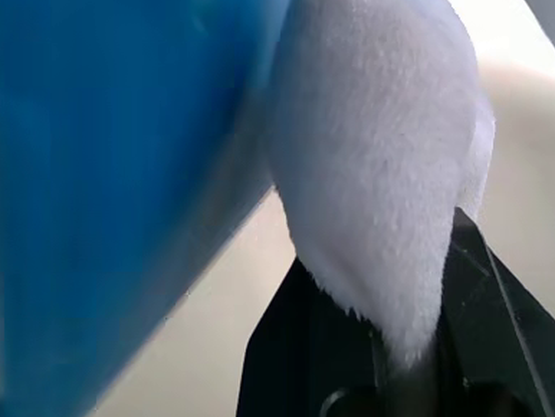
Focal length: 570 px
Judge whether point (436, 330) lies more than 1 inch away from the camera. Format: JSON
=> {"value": true}
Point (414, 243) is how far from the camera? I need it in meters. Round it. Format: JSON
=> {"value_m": 0.06}
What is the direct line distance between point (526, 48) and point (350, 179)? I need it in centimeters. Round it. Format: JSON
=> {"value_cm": 49}
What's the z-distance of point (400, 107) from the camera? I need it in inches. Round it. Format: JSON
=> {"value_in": 2}
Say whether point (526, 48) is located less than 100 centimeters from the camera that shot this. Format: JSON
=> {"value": true}
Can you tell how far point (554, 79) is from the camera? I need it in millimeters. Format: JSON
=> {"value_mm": 428}
